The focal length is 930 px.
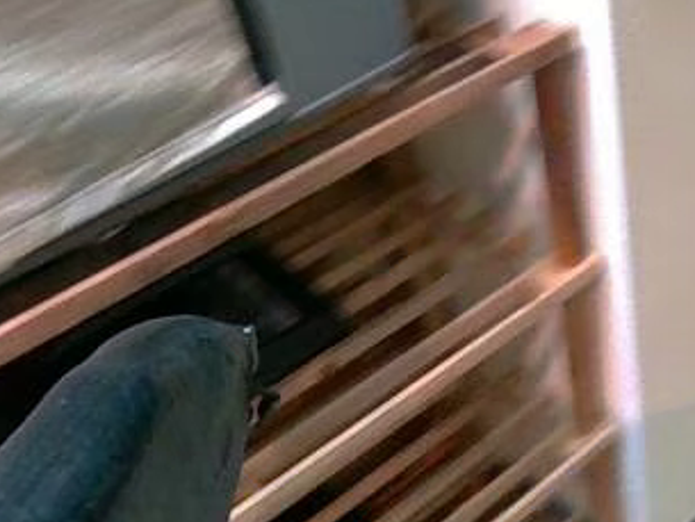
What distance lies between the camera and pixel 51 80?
0.411m

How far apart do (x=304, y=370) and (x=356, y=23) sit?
25.7 cm

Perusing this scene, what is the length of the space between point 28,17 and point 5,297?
12.2 cm

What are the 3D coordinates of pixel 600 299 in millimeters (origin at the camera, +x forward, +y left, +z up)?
(696, -196, -30)

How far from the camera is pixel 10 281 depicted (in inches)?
17.33

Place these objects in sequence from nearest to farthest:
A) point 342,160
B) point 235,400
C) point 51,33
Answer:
point 235,400, point 51,33, point 342,160

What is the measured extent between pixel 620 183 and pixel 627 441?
0.267 m

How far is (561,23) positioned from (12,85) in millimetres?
333

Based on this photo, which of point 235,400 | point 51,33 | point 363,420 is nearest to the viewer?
point 235,400

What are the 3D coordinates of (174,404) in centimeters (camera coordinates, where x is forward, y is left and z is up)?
(8.0, 1.4, -1.2)

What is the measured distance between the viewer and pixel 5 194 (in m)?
0.417

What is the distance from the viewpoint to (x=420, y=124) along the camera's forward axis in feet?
1.714

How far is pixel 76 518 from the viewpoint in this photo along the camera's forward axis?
67mm

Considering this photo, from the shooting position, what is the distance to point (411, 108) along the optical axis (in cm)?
52.4

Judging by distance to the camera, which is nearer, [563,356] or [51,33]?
[51,33]

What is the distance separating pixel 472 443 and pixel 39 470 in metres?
0.801

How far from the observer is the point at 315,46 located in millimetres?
484

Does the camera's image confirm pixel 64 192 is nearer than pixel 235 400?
No

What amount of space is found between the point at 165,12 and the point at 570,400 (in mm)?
482

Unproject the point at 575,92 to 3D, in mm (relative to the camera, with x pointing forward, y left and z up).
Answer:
(593, -150, 111)

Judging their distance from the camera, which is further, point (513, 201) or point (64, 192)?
point (513, 201)

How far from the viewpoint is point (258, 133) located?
47.7 centimetres

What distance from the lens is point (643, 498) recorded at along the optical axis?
0.805m
